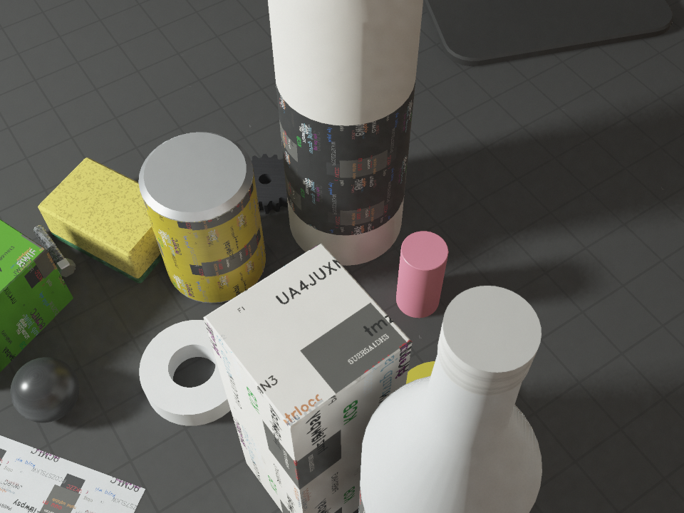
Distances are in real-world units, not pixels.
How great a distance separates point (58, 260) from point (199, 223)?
0.518 ft

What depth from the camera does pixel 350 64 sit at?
451 mm

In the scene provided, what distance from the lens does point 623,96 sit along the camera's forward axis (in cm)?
71.6

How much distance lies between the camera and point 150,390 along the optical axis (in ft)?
1.790

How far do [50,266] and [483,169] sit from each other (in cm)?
34.2

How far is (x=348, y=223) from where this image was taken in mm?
576

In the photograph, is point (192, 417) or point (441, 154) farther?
point (441, 154)

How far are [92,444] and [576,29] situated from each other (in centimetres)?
54.2

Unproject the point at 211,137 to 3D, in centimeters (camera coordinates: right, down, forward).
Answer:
(-8.6, -7.9, 54.6)

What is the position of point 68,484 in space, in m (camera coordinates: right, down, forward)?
(-0.176, 0.147, 0.530)

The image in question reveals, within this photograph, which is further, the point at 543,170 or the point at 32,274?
the point at 543,170

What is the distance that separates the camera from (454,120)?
701mm

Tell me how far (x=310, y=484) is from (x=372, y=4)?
0.811 feet

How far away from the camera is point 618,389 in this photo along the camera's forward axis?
1.855 ft

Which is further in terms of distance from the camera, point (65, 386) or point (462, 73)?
point (462, 73)

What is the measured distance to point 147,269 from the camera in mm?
613

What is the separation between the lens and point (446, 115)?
70.5cm
